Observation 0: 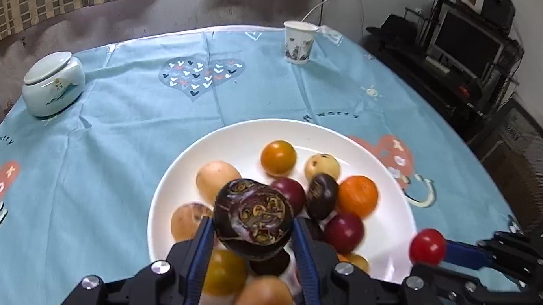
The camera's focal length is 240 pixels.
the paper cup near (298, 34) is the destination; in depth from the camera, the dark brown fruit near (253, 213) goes farther
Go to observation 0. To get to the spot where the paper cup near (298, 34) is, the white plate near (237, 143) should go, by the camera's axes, 11.0cm right, 23.4cm up and 15.8cm forward.
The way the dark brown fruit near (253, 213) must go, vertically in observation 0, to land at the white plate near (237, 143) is up.
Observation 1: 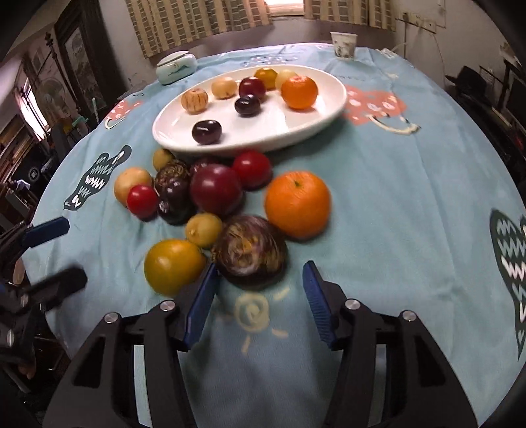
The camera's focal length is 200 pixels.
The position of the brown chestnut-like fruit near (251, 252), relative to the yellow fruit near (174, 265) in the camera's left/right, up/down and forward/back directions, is 4.6cm right, 0.9cm up and 0.1cm forward.
